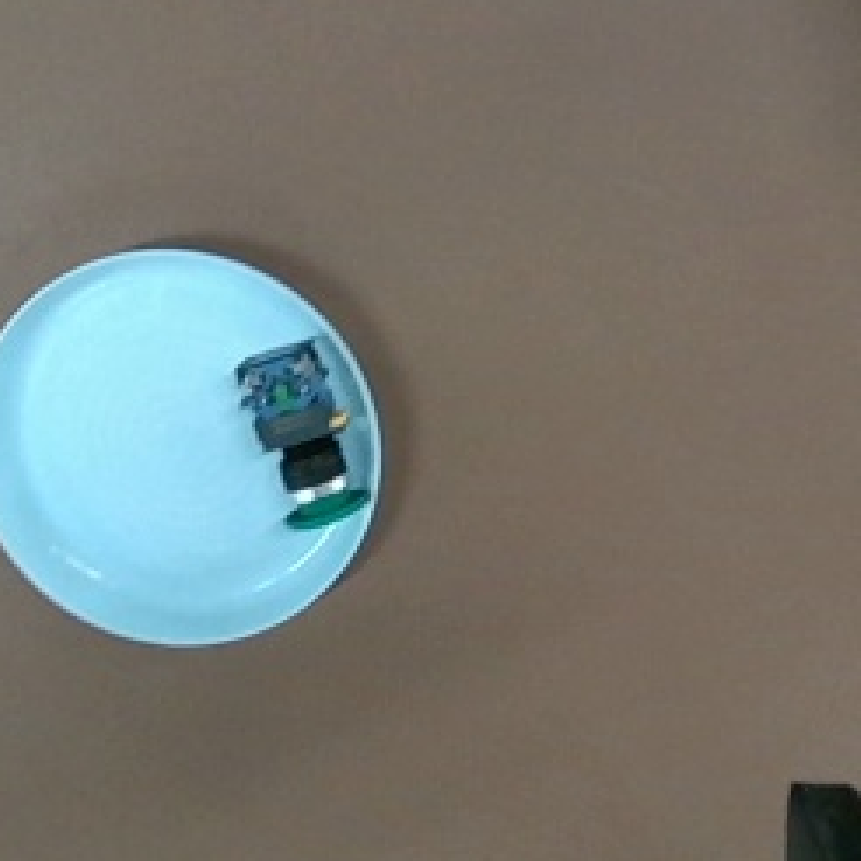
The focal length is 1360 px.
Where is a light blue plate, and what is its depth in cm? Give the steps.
Location: (131, 488)
Opposite edges: (175, 250), (175, 642)
Size in the image = 642 − 250 = 392 px
Real size ≈ 18.3 cm
Depth = focal length × real size ÷ size in the image = 1360 × 18.3 ÷ 392 = 63.5 cm
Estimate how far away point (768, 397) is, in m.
0.610
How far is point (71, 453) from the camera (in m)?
0.622
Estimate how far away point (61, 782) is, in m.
0.660
